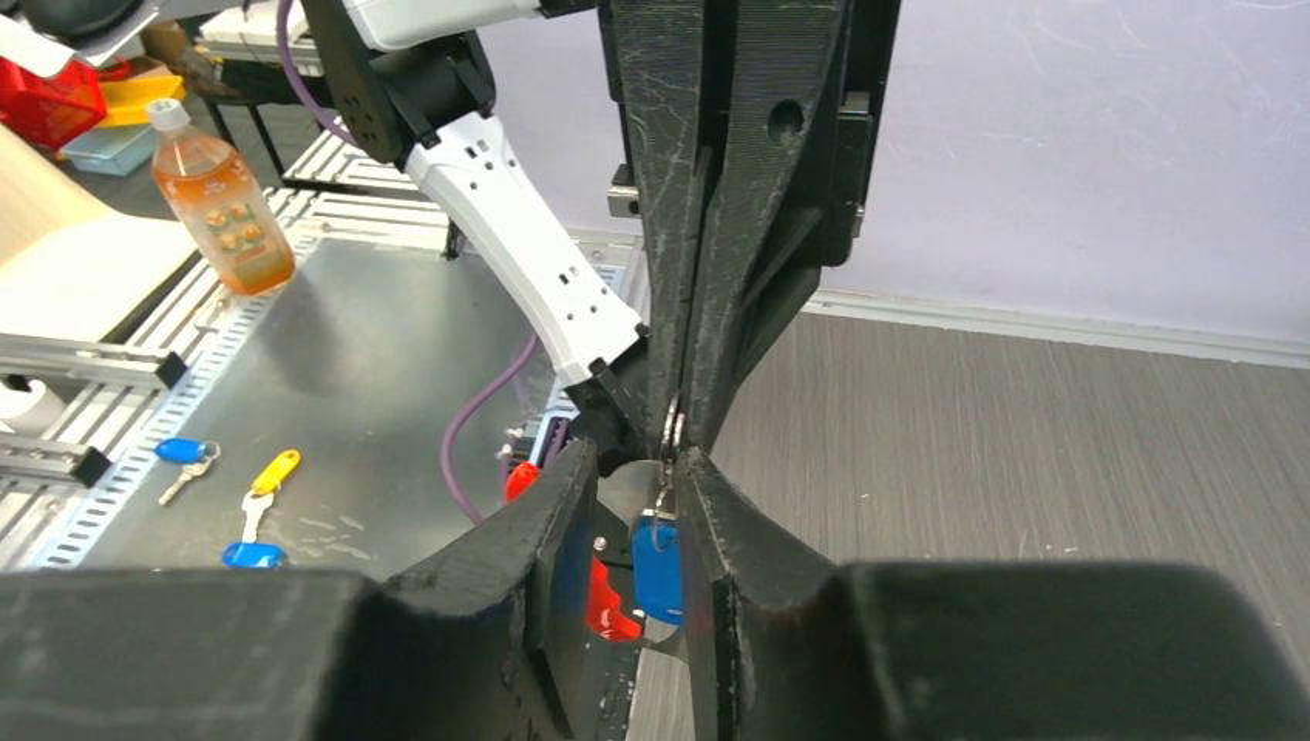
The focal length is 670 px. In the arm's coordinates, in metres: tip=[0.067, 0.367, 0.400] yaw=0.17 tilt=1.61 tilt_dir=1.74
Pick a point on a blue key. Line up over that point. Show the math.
Blue key: at (657, 567)
Going straight down, the gripper lands: below the picture
Gap right in the picture ≈ 0.006 m
Gap up in the picture ≈ -0.011 m (measured in the arm's xy plane; from this camera angle, the point appears above the landing spot)
Picture right, in the arm's axes = (cos(yaw), sin(yaw)) = (cos(0.17), sin(0.17)) = (0.986, 0.169)
Picture up, in the arm's axes = (-sin(yaw), cos(yaw)) = (-0.169, 0.986)
Move = gap right × picture right + gap up × picture up = 0.006 × (0.986, 0.169) + (-0.011) × (-0.169, 0.986) = (0.008, -0.010) m
New position = tip + move = (0.067, 0.367) + (0.008, -0.010) = (0.075, 0.357) m
Distance to move = √(0.008² + (-0.010)²) = 0.013 m
Lined up before the move (within 0.02 m)? 0.013 < 0.02, so yes
